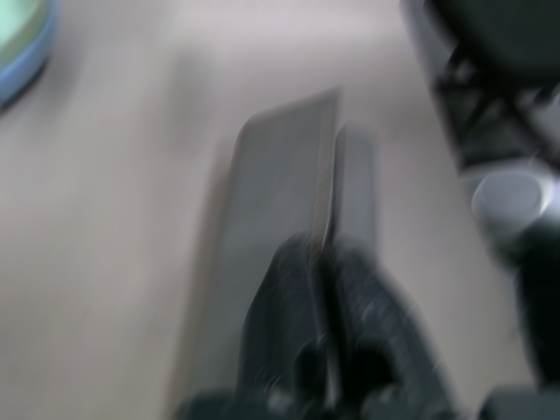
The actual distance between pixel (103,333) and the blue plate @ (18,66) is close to 15cm.
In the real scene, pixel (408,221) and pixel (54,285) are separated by 17cm, point to point.
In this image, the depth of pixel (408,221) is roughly 17cm.
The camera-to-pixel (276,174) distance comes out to 13cm.
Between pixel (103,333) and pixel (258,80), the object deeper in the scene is pixel (258,80).
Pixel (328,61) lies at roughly 22cm from the camera.
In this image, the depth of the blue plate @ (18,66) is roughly 18cm.
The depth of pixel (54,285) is 15cm.
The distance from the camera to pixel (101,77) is 20cm.
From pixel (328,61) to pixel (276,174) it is 13cm.
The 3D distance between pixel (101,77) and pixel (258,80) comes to 9cm.
